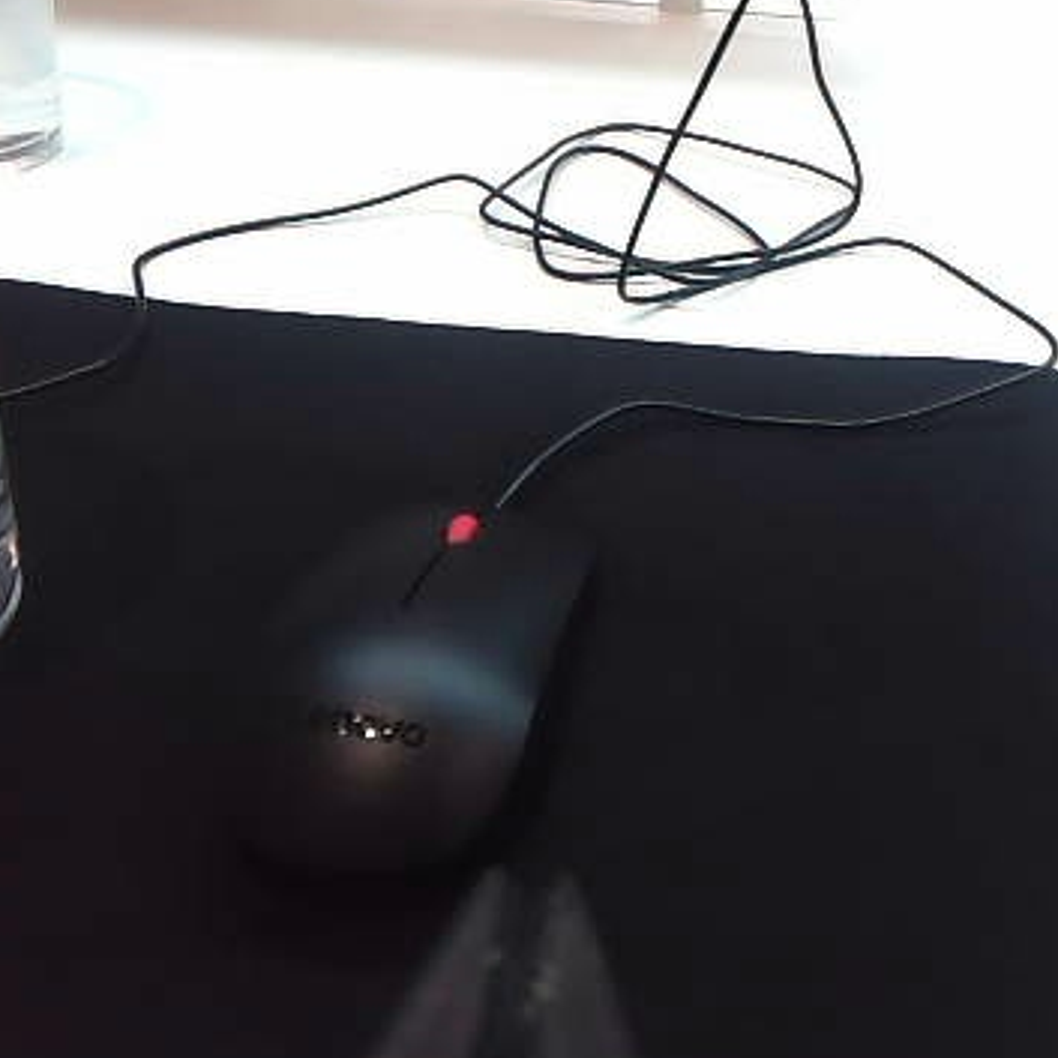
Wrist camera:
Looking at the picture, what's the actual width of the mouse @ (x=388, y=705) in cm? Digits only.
5.6
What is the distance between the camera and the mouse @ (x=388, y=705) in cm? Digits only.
24.9
